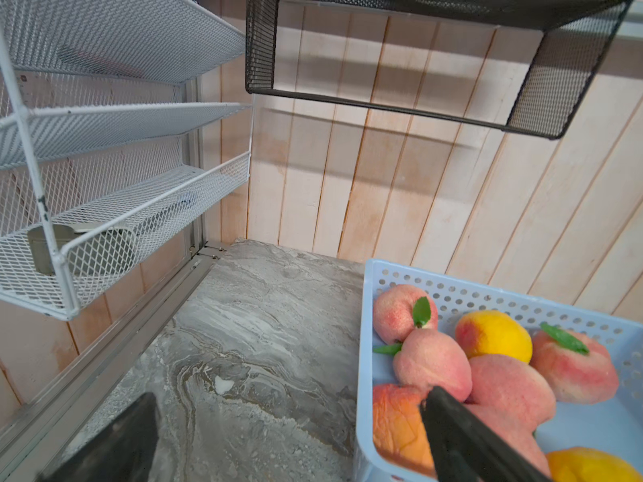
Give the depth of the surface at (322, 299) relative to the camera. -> 0.417 m
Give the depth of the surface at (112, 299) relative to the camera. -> 0.329 m
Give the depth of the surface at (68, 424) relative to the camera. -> 0.215 m
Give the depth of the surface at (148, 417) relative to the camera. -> 0.079 m
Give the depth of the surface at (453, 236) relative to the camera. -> 0.498 m
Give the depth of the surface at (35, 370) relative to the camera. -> 0.249 m
